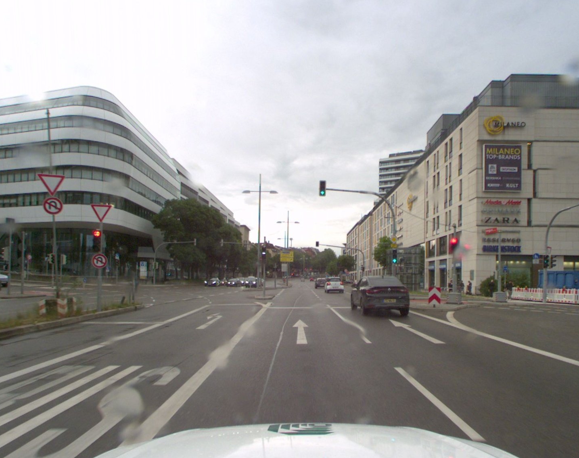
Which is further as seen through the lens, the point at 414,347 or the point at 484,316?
the point at 484,316

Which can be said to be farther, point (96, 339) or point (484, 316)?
point (484, 316)

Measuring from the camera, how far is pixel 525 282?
117 ft

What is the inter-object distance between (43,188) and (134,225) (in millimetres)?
54953

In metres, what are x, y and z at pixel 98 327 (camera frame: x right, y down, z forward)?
(-5.98, 3.06, 12.09)

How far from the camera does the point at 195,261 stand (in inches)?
2800

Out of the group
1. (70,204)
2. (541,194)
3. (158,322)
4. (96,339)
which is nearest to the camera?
(96,339)

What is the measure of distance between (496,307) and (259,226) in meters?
34.6

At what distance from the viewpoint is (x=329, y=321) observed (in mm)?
13149

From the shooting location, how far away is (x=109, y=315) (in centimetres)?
1571

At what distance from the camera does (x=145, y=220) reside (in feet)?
231

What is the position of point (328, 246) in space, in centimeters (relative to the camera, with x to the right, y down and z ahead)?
(546, 252, 5476)

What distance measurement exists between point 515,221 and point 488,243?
3.96 m

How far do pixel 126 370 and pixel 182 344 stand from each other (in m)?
2.51

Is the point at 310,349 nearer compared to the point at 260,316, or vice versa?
the point at 310,349

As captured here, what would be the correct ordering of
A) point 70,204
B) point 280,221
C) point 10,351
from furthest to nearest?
point 280,221 > point 70,204 > point 10,351

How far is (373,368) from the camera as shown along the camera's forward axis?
640 cm

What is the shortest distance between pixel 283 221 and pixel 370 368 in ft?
232

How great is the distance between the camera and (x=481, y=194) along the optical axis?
147 ft

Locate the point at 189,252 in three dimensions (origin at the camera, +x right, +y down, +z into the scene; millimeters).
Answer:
(-17566, 4218, 68891)

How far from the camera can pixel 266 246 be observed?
2817 centimetres

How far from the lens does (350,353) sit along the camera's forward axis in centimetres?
775

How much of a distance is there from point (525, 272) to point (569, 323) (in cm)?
2762
